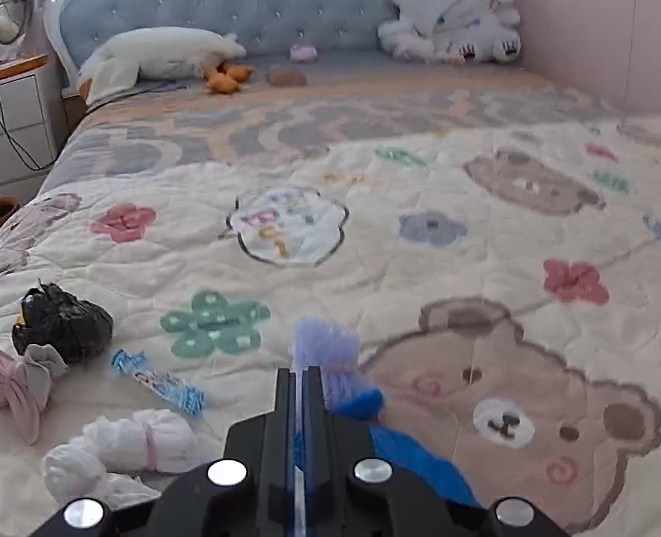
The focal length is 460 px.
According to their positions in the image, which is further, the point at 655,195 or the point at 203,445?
the point at 655,195

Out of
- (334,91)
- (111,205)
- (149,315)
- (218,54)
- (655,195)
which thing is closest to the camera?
(149,315)

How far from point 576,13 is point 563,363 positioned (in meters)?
1.79

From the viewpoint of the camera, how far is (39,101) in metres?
1.43

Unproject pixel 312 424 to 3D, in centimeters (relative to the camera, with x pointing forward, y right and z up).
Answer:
(9.7, -0.4, -3.4)

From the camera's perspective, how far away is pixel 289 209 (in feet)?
1.86

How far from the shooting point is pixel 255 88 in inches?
53.58

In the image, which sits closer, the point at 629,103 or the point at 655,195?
the point at 655,195

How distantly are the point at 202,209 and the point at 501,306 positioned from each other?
37.1 centimetres

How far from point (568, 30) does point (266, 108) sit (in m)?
1.38

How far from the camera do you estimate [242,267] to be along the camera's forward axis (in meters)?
0.46

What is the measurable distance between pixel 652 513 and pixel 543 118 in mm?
1154

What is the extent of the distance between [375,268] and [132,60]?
1509 millimetres

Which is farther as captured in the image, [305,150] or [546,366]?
[305,150]

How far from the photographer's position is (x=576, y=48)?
1.54 meters

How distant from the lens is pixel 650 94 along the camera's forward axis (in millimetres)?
1273

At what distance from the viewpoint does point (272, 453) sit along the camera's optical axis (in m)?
0.09

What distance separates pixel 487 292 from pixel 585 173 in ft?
1.54

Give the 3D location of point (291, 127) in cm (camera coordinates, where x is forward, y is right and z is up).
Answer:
(96.6, -8.4, 30.8)

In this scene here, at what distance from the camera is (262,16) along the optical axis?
5.922 ft

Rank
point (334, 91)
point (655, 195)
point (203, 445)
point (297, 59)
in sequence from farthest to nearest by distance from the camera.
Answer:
1. point (297, 59)
2. point (334, 91)
3. point (655, 195)
4. point (203, 445)

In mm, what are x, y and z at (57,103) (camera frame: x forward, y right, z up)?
(1587, -1139, 701)

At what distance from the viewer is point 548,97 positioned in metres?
1.38
